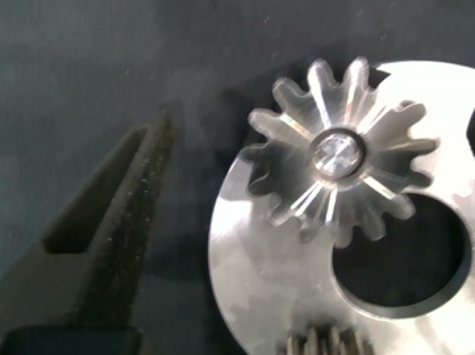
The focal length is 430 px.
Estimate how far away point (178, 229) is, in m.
0.157
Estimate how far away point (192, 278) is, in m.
0.162
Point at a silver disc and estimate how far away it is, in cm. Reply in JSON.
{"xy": [282, 296], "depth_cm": 15.5}
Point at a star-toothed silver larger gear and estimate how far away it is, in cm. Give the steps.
Position in the image: (337, 153)
Edge pixels: (281, 112), (411, 215)
Apparent size = √((411 − 281)² + (215 − 112)²) = 166 px
Real size ≈ 4.6 cm
Depth = focal length × real size ÷ apparent size = 430 × 4.6 ÷ 166 = 11.9 cm
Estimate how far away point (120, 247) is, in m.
0.085
